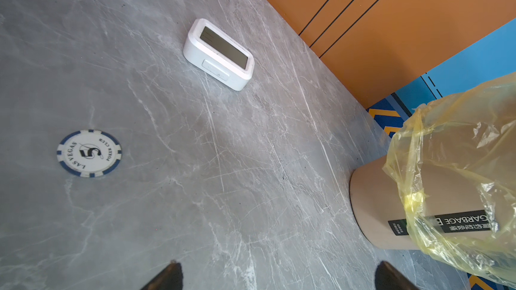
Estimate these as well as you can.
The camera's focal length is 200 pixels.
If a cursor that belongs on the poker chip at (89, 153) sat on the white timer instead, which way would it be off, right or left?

right

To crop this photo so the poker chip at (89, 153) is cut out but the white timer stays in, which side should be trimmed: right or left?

left

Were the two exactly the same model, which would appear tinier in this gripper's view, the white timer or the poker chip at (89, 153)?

the white timer

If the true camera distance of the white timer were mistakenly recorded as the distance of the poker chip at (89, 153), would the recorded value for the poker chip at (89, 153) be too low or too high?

too high

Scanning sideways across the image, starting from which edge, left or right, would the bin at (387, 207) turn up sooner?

right

